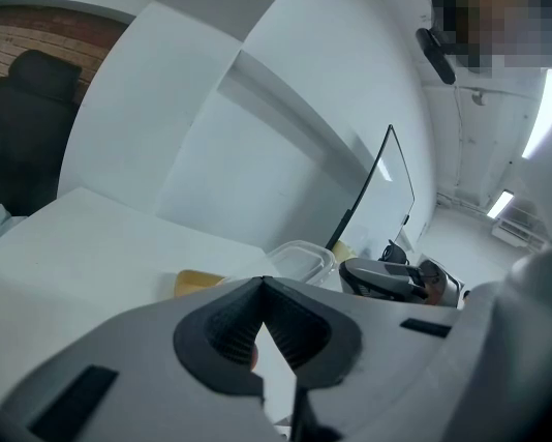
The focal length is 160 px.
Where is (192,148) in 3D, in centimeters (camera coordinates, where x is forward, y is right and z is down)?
(57.8, -36.3, -31.5)

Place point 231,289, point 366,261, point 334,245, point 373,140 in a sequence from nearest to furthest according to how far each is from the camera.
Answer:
point 231,289
point 366,261
point 334,245
point 373,140

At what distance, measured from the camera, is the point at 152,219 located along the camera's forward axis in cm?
43.4

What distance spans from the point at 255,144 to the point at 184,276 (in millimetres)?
658

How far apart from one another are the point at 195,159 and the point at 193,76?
0.35m

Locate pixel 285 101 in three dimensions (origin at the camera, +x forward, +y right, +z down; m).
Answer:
(0.657, 0.063, -0.596)

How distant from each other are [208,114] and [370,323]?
30.56 inches

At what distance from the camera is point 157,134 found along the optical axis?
0.36m

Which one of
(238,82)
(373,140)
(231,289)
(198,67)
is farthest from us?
(373,140)

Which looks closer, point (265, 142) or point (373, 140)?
point (265, 142)

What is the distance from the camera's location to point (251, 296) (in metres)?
0.10

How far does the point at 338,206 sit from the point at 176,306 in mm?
1286

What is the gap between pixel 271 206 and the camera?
0.91 meters

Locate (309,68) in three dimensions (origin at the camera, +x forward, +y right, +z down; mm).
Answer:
(516, 175, -682)

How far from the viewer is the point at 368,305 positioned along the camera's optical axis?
71mm

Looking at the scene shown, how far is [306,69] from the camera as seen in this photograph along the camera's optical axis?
0.51 metres

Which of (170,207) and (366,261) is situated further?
(170,207)

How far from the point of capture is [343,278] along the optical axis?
17.5 cm

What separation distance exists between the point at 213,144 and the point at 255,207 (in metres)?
0.40

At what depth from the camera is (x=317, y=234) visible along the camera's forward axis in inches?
48.45

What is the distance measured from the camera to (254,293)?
0.327ft

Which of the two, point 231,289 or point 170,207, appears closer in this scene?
point 231,289

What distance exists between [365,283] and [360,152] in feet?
3.19
